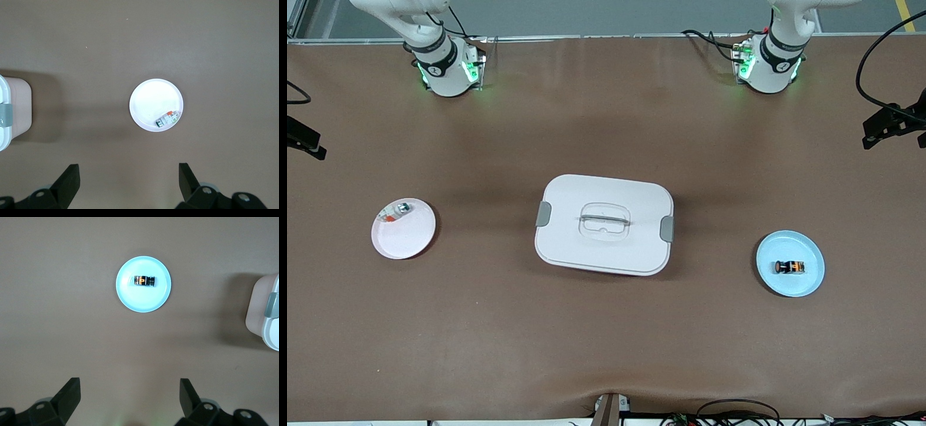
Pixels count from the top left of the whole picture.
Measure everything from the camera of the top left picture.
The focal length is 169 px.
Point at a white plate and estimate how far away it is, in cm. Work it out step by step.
Pixel: (148, 102)
Edge pixels: (129, 105), (183, 105)
Span in the image = 183 - 129 = 54 px
Actual span ≈ 18.6 cm
Depth = focal length · actual span / span in the image = 169 · 18.6 / 54 = 58.2 cm
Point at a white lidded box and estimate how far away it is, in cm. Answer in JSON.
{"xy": [13, 109], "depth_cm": 49.6}
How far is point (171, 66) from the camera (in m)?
0.576
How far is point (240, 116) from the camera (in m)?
0.591
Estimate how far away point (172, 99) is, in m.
0.586
